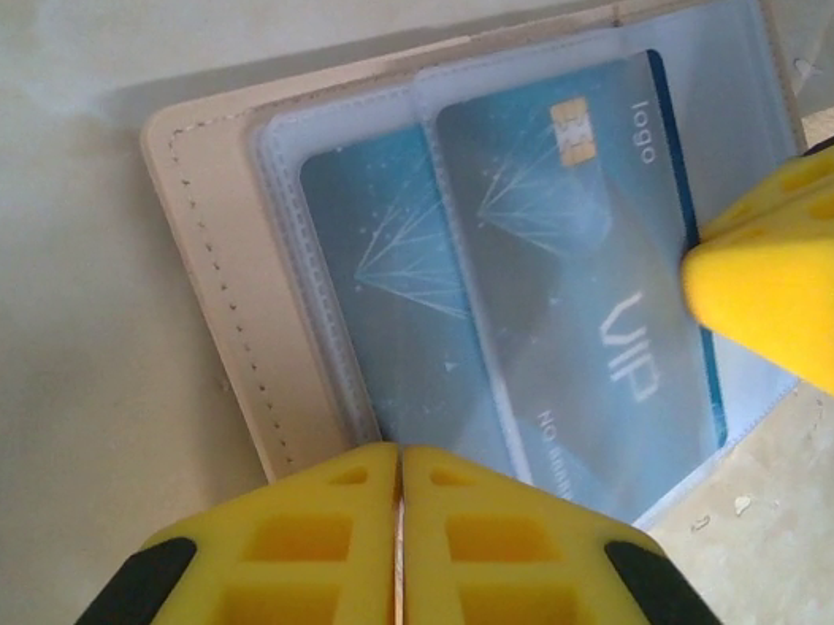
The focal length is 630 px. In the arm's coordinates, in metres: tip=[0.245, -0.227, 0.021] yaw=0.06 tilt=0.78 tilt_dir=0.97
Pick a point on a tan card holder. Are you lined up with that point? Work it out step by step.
Tan card holder: at (206, 276)
Spot straight below the gripper: (369, 466)
Offset right in the image ≈ -0.028 m
Offset up in the image ≈ 0.029 m
Image right, in the arm's axes = (cos(yaw), sin(yaw)) = (cos(0.06), sin(0.06)) = (0.998, 0.060)
Image up, in the arm's axes = (-sin(yaw), cos(yaw)) = (-0.060, 0.998)
Move = offset right × image right + offset up × image up = -0.028 × (0.998, 0.060) + 0.029 × (-0.060, 0.998) = (-0.030, 0.027) m
Target = tip + move = (0.245, -0.227) + (-0.030, 0.027) = (0.215, -0.200) m
Distance to move = √((-0.030)² + 0.027²) = 0.040 m
Lined up (within 0.02 m)? 0.040 ≥ 0.02, so no
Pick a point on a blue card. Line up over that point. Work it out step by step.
Blue card: at (579, 294)
Spot straight below the gripper: (369, 466)
Offset right in the image ≈ 0.037 m
Offset up in the image ≈ 0.029 m
Image right, in the arm's axes = (cos(yaw), sin(yaw)) = (cos(0.06), sin(0.06)) = (0.998, 0.060)
Image up, in the arm's axes = (-sin(yaw), cos(yaw)) = (-0.060, 0.998)
Move = offset right × image right + offset up × image up = 0.037 × (0.998, 0.060) + 0.029 × (-0.060, 0.998) = (0.035, 0.031) m
Target = tip + move = (0.245, -0.227) + (0.035, 0.031) = (0.280, -0.196) m
Distance to move = √(0.035² + 0.031²) = 0.047 m
Lined up before moving (within 0.02 m)? 0.047 ≥ 0.02, so no
